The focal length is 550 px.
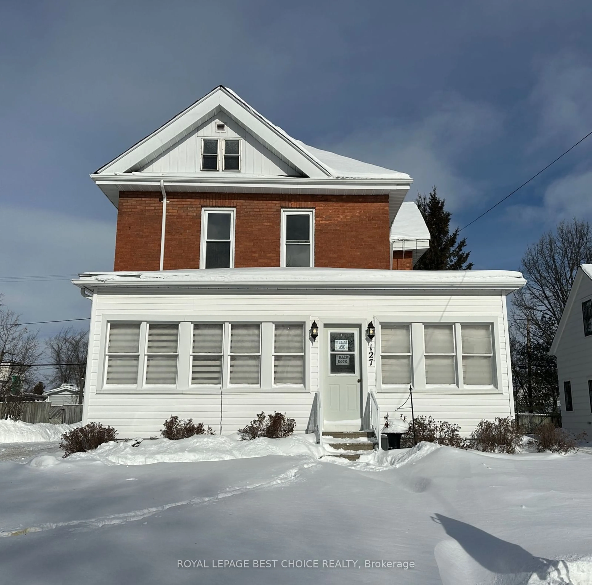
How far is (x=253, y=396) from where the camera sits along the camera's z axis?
11.8m

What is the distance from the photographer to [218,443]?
33.6ft

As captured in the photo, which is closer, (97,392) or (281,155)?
(97,392)

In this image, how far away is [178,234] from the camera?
49.5 feet

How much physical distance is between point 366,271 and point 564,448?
5285mm

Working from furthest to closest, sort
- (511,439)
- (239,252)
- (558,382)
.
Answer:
(558,382)
(239,252)
(511,439)

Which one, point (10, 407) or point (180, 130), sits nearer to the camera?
point (180, 130)

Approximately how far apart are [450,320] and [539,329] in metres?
24.2

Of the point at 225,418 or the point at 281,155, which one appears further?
the point at 281,155

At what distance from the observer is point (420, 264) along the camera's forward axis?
114ft

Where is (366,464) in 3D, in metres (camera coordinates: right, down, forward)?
(1.22, 2.98, 9.50)

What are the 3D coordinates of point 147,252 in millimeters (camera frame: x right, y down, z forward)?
(-4039, -1088, 14930)

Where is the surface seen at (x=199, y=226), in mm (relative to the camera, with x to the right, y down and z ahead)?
(-2669, -1825, 15172)

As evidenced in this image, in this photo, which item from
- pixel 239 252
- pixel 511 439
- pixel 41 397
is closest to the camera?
pixel 511 439

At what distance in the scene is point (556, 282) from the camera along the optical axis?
35094 mm

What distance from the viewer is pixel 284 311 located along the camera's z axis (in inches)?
478

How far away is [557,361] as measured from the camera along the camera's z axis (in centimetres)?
2258

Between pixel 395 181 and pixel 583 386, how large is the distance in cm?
1116

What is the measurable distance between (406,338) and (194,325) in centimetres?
471

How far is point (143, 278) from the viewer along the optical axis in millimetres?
11969

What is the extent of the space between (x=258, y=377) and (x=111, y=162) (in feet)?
25.2

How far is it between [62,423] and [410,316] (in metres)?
22.3

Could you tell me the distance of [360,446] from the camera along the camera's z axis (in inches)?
422
